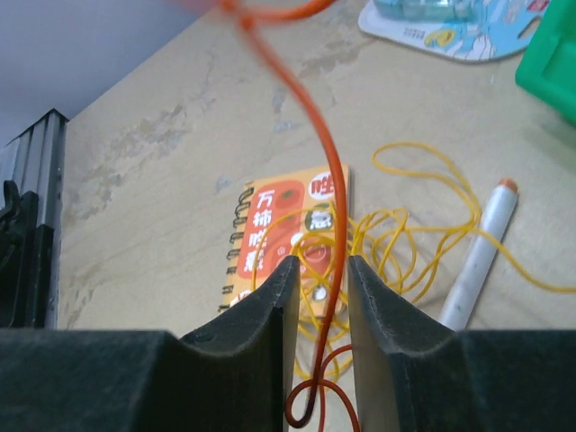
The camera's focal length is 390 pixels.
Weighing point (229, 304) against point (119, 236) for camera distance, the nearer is point (229, 304).
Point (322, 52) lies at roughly 357 millimetres from the camera.
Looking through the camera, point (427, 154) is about 238 millimetres away.
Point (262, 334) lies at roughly 75 millimetres from the camera.
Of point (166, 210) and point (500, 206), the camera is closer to point (500, 206).
